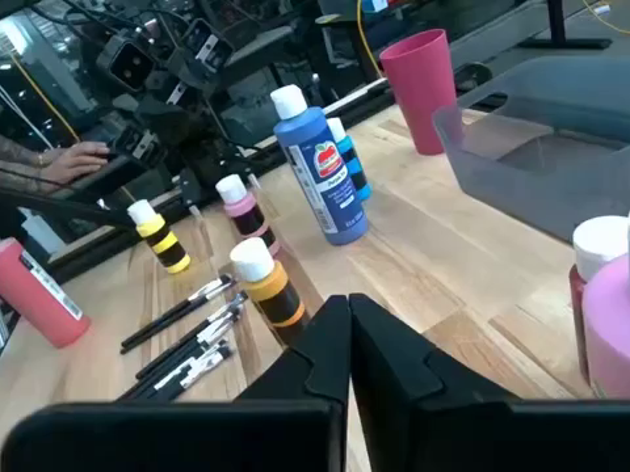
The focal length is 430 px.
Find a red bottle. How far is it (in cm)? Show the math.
Location: (5, 264)
Opposite edges: (5, 300), (40, 267)
Size in the image = sqrt((40 - 5)^2 + (300 - 267)^2) = 48 px
Physical size ≈ 5.2 cm
Depth = focal length * physical size / size in the image = 430 * 5.2 / 48 = 46.6 cm
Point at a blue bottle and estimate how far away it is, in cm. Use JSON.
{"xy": [302, 131], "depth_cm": 38.4}
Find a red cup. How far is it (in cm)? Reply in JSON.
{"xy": [416, 58], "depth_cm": 46.0}
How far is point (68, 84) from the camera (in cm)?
335.7
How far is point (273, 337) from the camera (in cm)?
37.5
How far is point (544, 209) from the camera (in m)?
0.341
